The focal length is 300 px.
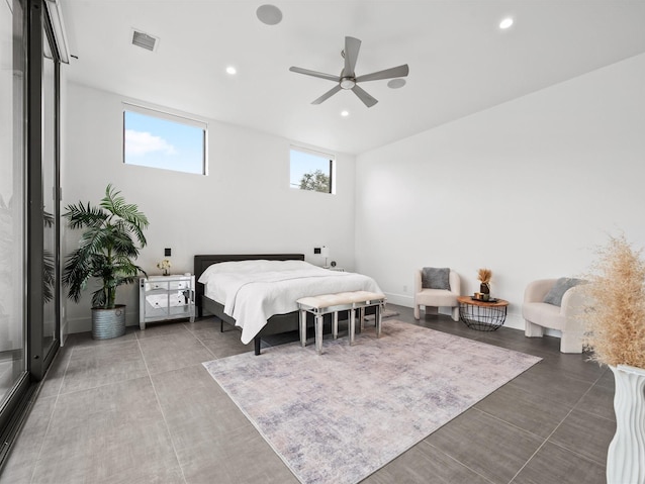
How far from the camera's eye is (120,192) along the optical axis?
4307 millimetres

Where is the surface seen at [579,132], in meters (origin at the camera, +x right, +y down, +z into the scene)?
(3.25, -1.38, 3.78)

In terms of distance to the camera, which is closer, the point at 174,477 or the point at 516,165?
the point at 174,477

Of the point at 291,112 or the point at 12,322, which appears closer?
the point at 12,322

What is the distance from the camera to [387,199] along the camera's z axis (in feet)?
20.7

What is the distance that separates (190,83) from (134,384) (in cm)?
358

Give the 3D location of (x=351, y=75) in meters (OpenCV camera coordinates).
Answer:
(0.29, -1.69, 3.03)

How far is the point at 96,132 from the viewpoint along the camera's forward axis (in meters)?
4.14

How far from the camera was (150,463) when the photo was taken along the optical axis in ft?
5.24

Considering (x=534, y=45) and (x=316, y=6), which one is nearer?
(x=316, y=6)

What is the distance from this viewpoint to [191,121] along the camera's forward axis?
4.95m

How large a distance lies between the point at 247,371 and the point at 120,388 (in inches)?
39.3

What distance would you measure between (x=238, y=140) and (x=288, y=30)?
2726mm

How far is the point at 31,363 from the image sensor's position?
7.93 feet

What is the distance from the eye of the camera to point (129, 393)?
2.34 meters

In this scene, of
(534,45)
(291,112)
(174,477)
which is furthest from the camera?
(291,112)

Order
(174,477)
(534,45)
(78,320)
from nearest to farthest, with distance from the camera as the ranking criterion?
(174,477) → (534,45) → (78,320)

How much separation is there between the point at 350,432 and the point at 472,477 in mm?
688

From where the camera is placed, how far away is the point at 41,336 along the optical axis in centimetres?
247

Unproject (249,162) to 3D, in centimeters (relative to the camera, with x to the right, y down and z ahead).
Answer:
(-135, -147, 552)

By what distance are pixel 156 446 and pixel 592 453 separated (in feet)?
8.18

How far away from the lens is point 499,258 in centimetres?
452

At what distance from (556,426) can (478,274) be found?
116 inches
